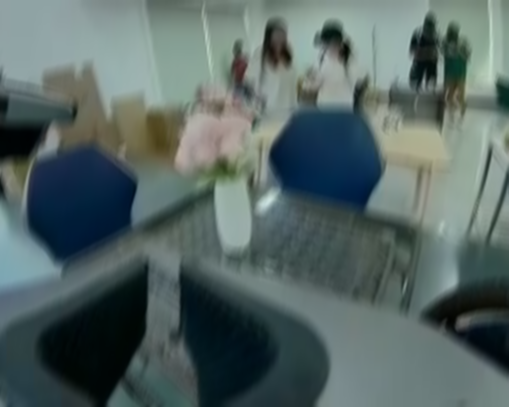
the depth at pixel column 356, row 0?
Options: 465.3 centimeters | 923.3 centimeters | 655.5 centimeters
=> 465.3 centimeters
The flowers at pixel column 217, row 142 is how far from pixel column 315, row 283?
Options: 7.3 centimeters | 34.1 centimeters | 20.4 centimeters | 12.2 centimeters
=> 34.1 centimeters
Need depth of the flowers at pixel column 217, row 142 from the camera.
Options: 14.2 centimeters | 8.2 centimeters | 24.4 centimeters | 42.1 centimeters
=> 42.1 centimeters
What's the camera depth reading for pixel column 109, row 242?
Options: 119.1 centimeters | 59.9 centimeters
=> 59.9 centimeters
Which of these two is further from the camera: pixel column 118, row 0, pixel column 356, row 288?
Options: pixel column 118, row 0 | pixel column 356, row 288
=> pixel column 118, row 0
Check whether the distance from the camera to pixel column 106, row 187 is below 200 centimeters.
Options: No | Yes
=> Yes
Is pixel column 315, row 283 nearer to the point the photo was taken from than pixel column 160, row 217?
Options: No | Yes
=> Yes
